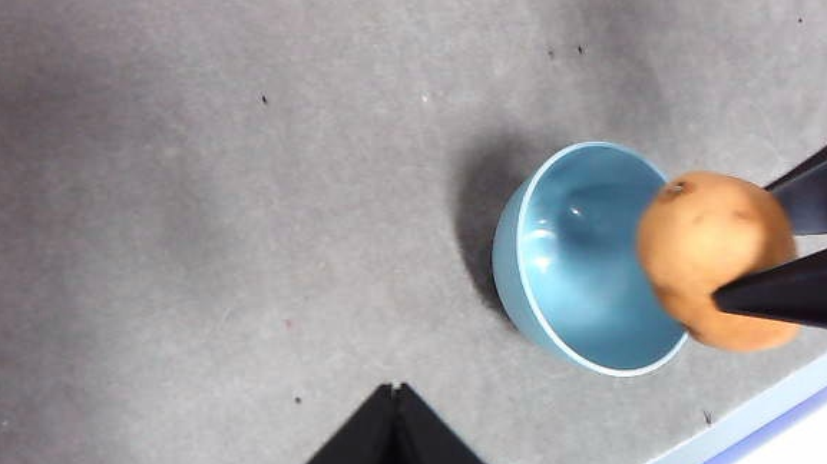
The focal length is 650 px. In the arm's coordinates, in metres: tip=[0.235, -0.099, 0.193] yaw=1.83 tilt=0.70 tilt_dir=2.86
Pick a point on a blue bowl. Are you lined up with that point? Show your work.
Blue bowl: at (575, 291)
Spot straight below the gripper: (229, 430)
Gap right in the picture ≈ 0.194 m
Gap up in the picture ≈ 0.077 m
Picture right, in the arm's axes = (cos(yaw), sin(yaw)) = (cos(1.83), sin(1.83)) = (-0.256, 0.967)
Picture up, in the arm's axes = (-sin(yaw), cos(yaw)) = (-0.967, -0.256)
Move = gap right × picture right + gap up × picture up = 0.194 × (-0.256, 0.967) + 0.077 × (-0.967, -0.256) = (-0.124, 0.168) m
Target = tip + move = (0.235, -0.099) + (-0.124, 0.168) = (0.111, 0.069) m
Length of the move = √((-0.124)² + 0.168²) = 0.209 m
Lined up (within 0.02 m)? 0.209 ≥ 0.02, so no
